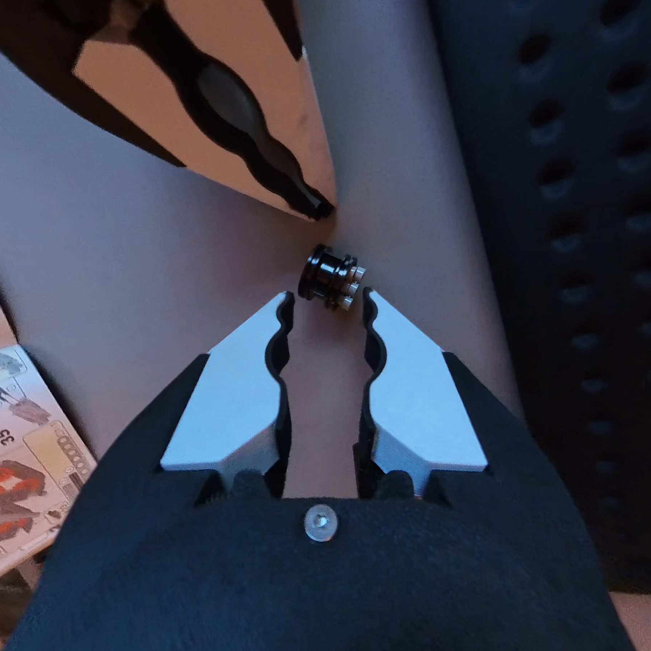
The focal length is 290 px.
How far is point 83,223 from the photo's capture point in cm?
20.7

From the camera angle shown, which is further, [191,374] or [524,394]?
[524,394]

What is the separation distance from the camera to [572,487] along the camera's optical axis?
0.145 metres

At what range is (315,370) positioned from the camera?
0.627 feet

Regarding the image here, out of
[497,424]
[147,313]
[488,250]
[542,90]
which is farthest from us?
[147,313]

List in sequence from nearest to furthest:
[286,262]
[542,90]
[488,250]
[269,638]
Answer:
[269,638] → [542,90] → [488,250] → [286,262]

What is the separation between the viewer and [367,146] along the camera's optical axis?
0.143 metres

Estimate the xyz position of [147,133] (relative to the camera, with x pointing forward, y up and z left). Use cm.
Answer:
(11.1, 7.4, 6.8)

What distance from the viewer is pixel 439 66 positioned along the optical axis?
0.411ft

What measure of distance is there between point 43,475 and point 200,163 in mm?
316

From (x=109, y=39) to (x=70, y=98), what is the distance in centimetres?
2.7

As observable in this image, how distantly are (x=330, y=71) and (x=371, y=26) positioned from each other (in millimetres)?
24

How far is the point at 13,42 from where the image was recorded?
0.292 feet

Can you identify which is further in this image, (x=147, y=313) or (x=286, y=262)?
(x=147, y=313)

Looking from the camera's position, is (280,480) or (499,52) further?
(280,480)

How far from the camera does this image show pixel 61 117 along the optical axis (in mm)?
186

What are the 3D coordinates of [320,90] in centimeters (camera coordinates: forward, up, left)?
(14.1, 11.6, 0.2)

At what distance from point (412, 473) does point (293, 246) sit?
13.7cm

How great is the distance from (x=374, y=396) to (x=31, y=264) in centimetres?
29.9

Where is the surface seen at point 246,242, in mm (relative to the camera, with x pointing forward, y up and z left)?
(177, 51, 48)

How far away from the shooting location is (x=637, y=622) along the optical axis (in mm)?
179

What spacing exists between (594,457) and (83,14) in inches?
10.08

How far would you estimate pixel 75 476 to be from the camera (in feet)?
0.922
